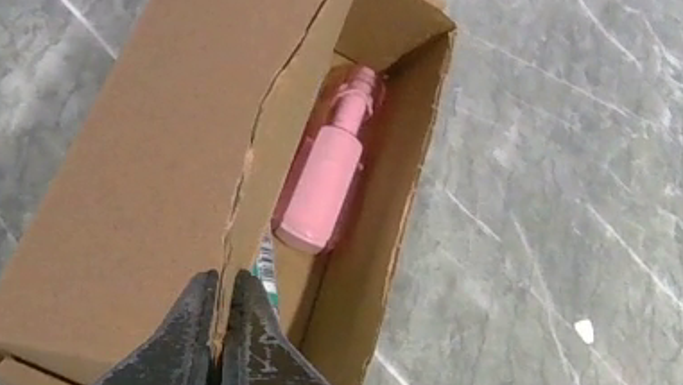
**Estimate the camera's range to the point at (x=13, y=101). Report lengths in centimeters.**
Approx. 27.8 cm

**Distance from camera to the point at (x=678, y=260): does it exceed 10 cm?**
Yes

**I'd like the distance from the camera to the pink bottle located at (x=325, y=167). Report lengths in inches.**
Approx. 11.6 in

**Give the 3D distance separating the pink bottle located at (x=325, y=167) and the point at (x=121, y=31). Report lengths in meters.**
Approx. 0.101 m

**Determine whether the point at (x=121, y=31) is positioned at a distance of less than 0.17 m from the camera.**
No

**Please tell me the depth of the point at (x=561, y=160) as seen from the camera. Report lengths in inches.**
Approx. 14.2 in

